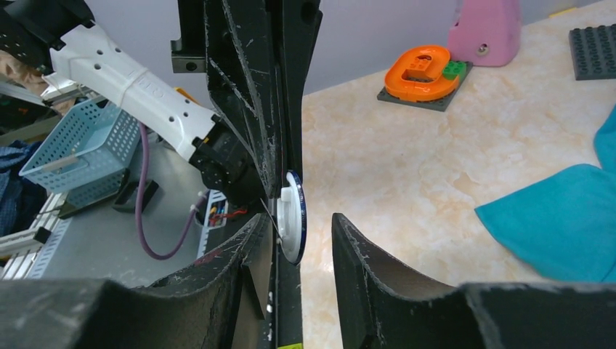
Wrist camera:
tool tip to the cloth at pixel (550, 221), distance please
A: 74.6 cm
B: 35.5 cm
B

